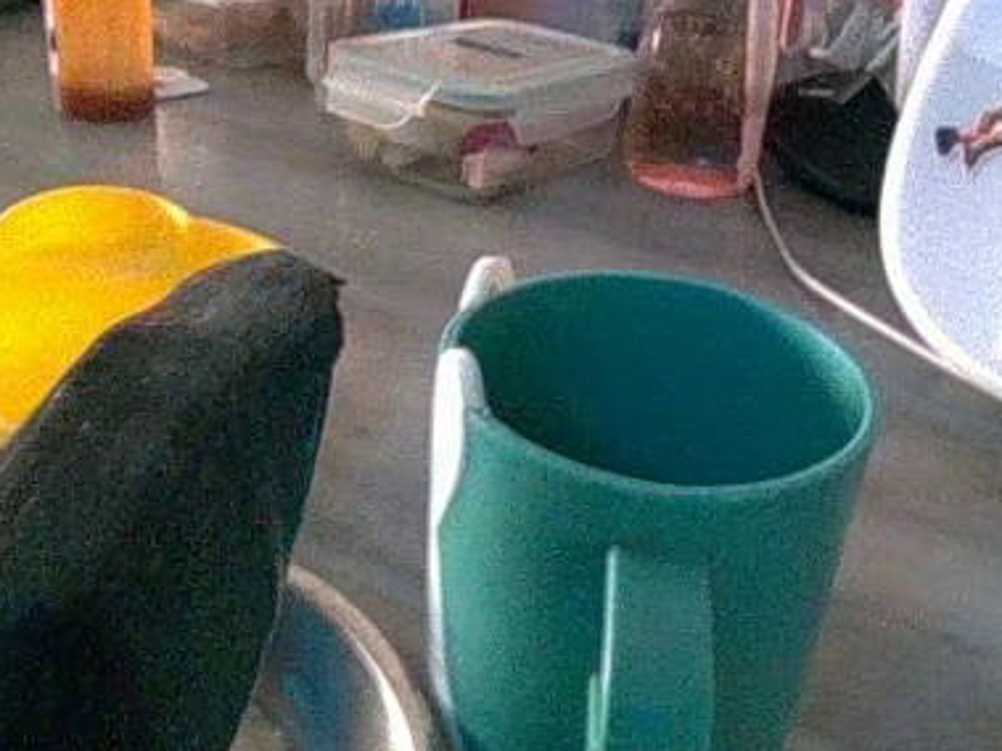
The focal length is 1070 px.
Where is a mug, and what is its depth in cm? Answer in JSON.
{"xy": [649, 522], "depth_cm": 16.2}
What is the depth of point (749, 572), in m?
0.173
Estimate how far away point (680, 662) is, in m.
0.155
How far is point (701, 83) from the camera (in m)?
0.555
